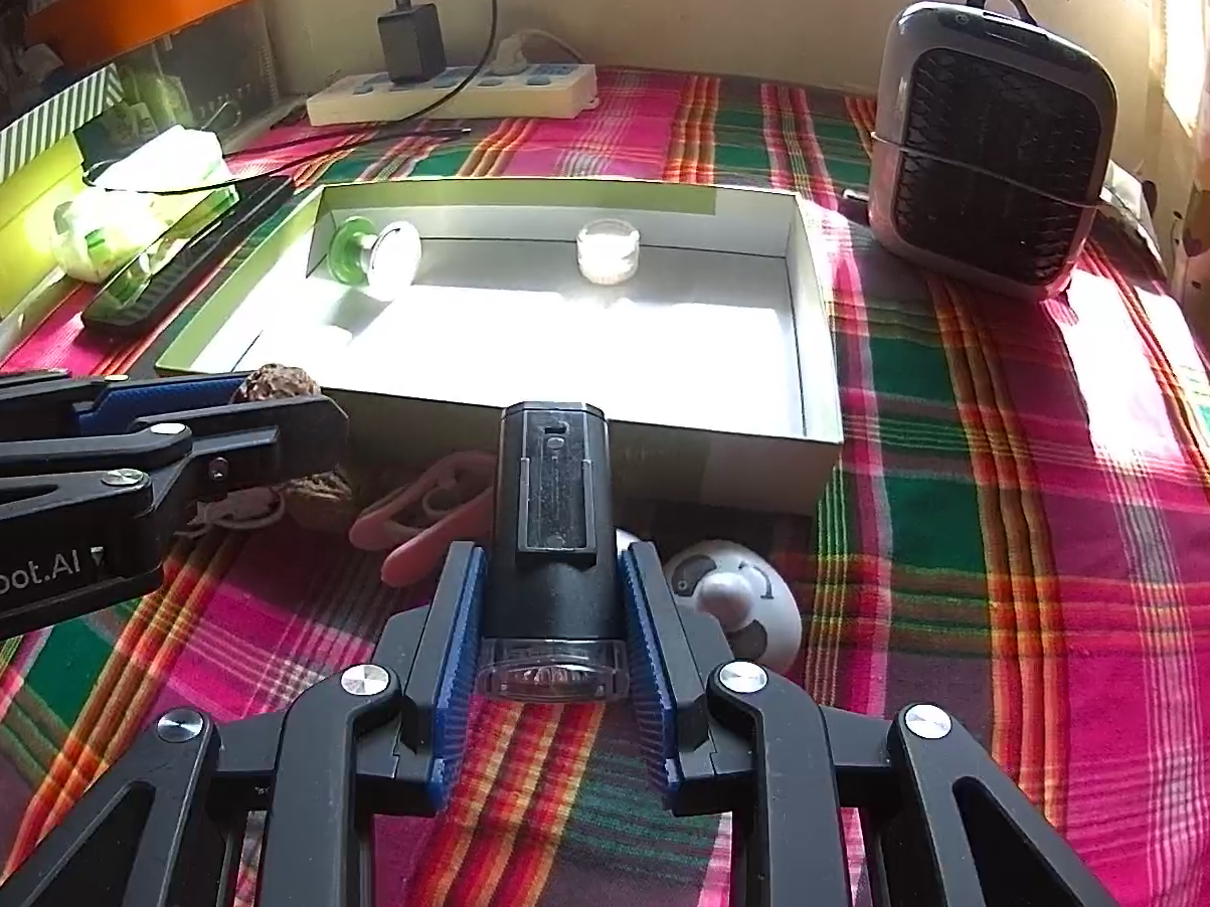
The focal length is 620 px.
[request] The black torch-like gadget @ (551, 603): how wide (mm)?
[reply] 23 mm
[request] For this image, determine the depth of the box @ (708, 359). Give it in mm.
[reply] 229 mm
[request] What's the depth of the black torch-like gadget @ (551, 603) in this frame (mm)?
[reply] 103 mm
